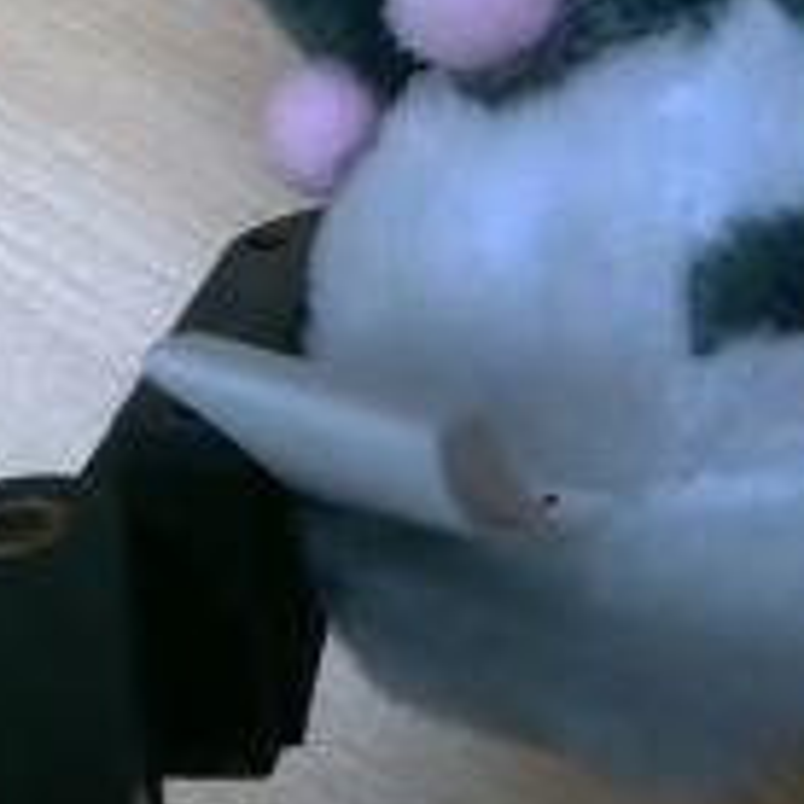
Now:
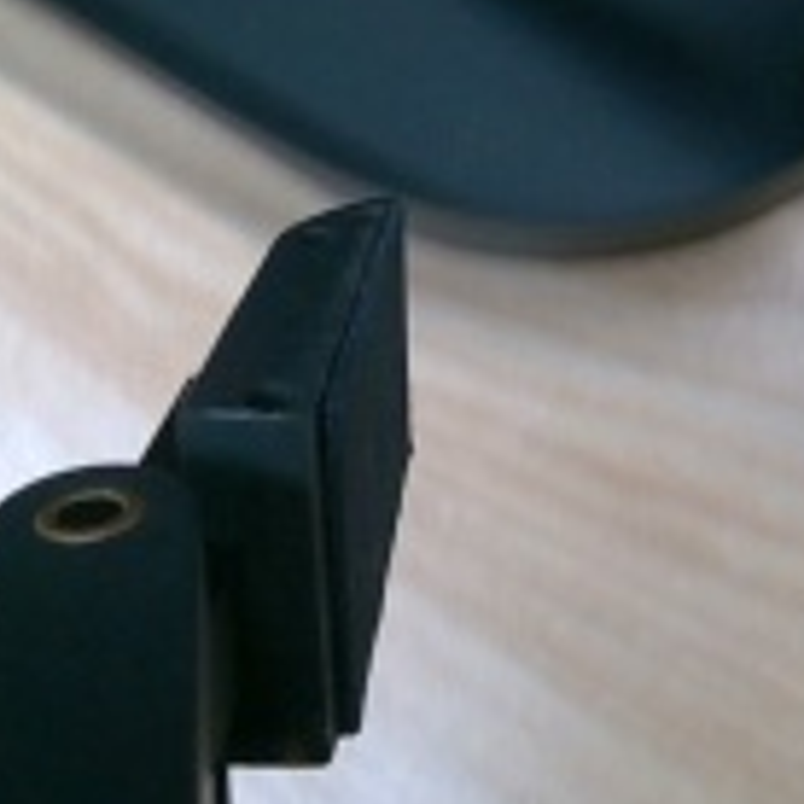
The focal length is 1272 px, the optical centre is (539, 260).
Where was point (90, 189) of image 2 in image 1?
out of view
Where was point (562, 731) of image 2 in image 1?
out of view
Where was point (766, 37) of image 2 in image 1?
out of view
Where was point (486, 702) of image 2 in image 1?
out of view
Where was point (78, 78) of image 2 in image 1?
out of view
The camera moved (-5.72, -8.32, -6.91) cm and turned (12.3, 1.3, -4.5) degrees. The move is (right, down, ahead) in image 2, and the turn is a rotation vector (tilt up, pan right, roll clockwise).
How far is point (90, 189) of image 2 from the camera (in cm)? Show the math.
Same point in image 1: out of view, so can't triangulate
Depth by eye ~ 22.3 cm
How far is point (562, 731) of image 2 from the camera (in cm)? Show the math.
Same point in image 1: out of view, so can't triangulate
Depth by eye ~ 19.7 cm
